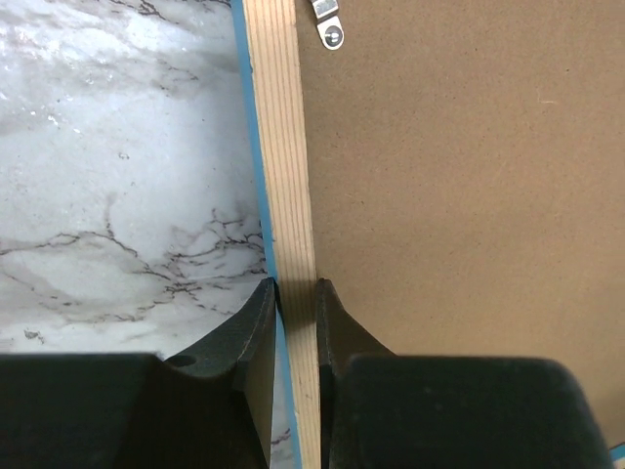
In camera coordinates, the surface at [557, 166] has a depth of 16.9 centimeters.
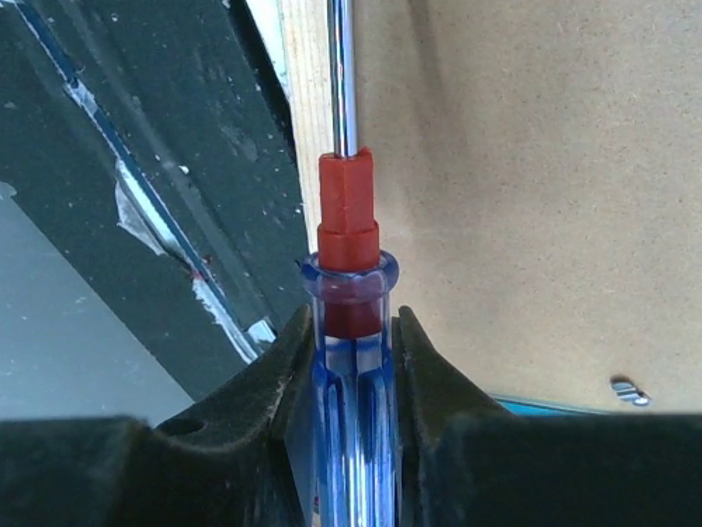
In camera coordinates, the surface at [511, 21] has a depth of 12.1 centimeters.
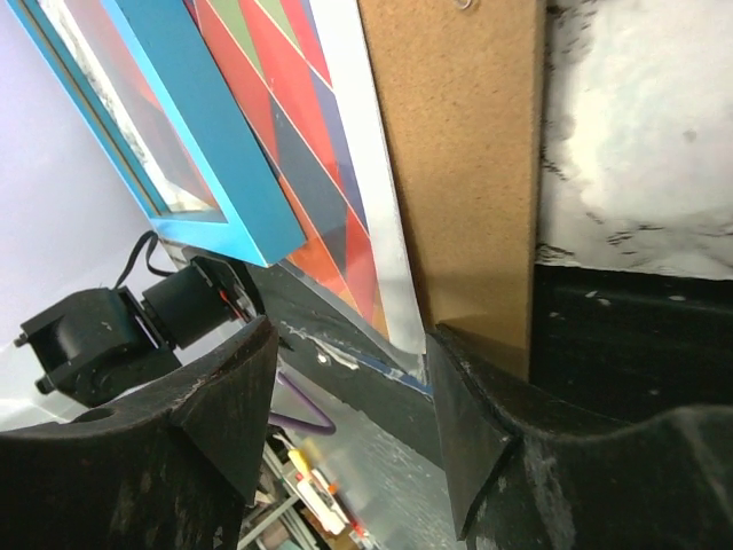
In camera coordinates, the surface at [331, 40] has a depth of 10.2 centimeters.
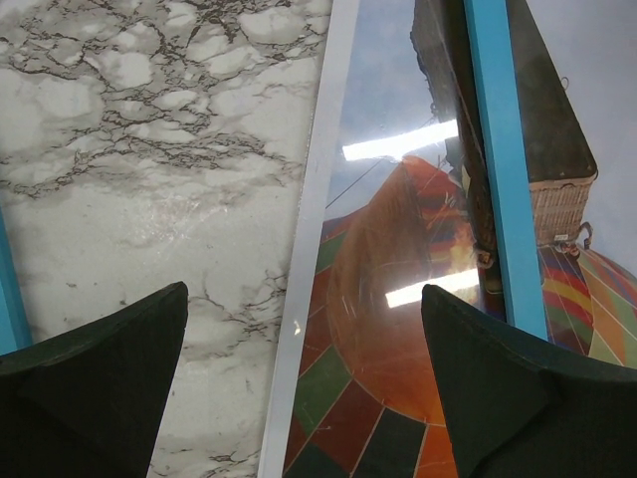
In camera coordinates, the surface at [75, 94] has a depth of 23.7 centimeters.
